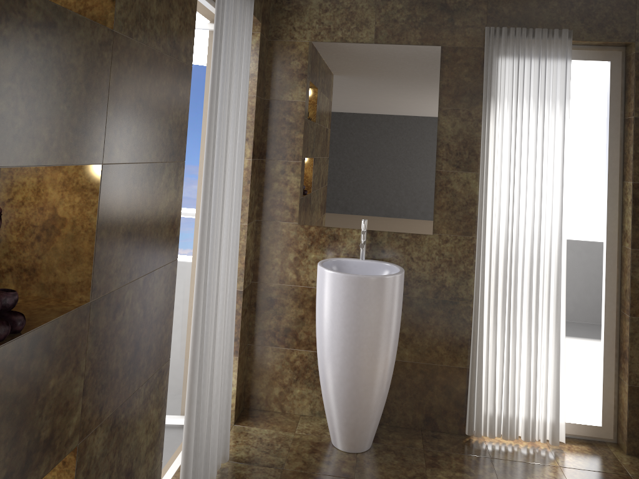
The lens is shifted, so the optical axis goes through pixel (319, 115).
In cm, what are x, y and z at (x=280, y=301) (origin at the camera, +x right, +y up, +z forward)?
(-23, -108, 312)

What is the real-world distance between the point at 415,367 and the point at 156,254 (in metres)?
1.87

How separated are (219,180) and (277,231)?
0.97 metres

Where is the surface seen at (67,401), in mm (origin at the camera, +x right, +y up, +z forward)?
(-614, -696, 1313)

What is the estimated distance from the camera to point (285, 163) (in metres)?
3.17

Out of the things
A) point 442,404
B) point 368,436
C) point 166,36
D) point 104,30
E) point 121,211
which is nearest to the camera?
point 104,30

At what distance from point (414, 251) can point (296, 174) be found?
800mm

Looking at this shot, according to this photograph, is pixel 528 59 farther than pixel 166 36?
Yes

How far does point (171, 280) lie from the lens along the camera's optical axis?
193 cm

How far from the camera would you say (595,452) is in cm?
284

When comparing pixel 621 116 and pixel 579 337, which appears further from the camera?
pixel 579 337

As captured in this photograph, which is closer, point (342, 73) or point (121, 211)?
point (121, 211)

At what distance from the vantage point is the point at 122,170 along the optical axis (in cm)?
153

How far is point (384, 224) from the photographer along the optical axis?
121 inches

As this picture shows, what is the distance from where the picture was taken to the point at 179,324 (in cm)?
292

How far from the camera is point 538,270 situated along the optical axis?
2916 millimetres

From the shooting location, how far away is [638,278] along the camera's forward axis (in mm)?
2889

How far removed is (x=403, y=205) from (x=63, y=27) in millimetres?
2238

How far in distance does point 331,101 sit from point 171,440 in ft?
6.47

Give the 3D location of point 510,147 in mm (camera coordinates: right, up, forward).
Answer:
(1054, -177, 2980)

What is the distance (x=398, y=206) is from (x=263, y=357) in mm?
1167

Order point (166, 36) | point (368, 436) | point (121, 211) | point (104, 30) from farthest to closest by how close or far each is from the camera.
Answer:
point (368, 436), point (166, 36), point (121, 211), point (104, 30)

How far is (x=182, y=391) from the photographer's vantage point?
9.52 feet
